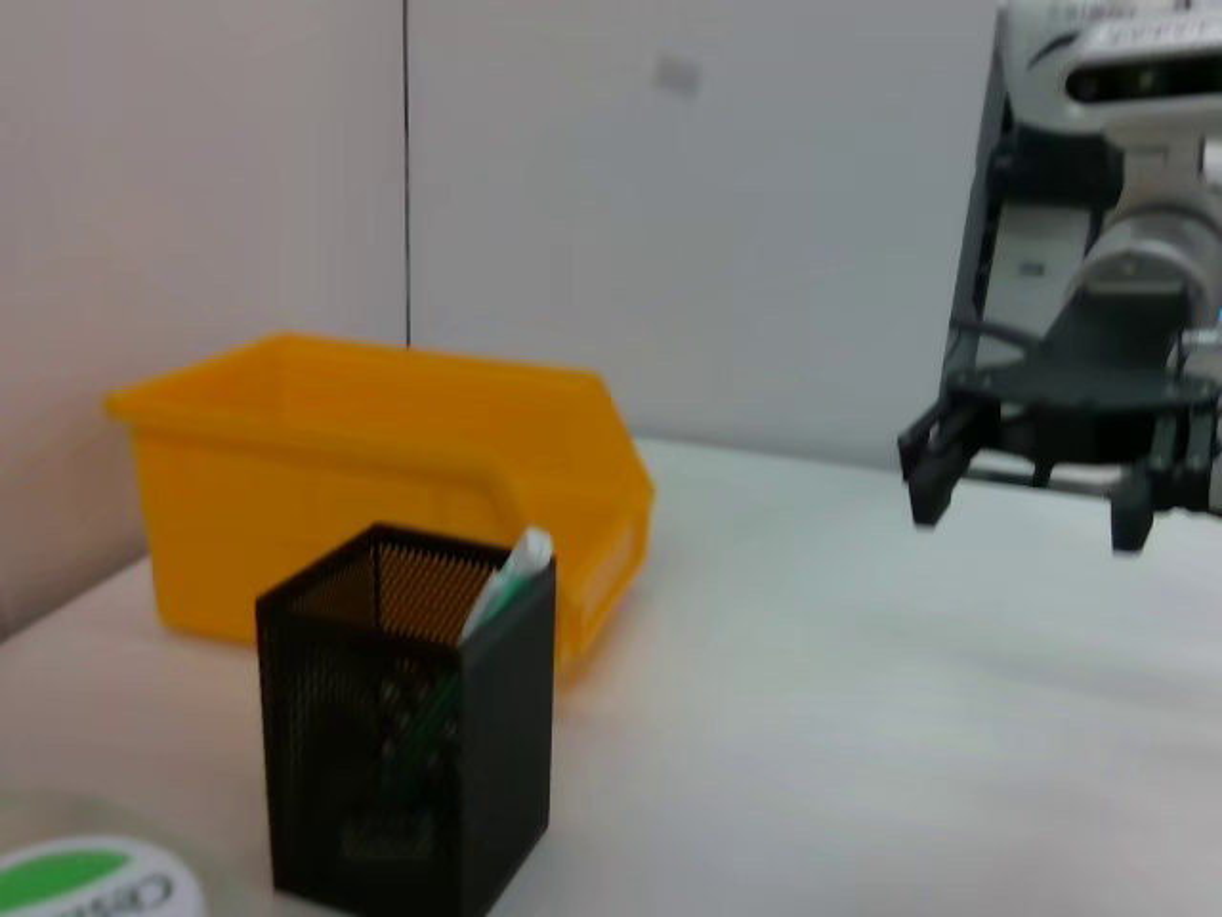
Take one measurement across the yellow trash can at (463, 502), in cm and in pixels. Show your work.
Actual span ≈ 23.8 cm
Opposite edges: (138, 479), (650, 516)
Apparent span = √((650 - 138)² + (516 - 479)²) = 513 px
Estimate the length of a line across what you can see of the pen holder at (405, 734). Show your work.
Actual span ≈ 9.6 cm
Opposite edges: (264, 721), (550, 721)
Apparent span = 550 - 264 = 286 px
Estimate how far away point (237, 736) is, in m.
0.474
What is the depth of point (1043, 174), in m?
2.222
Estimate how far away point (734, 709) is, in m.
0.508
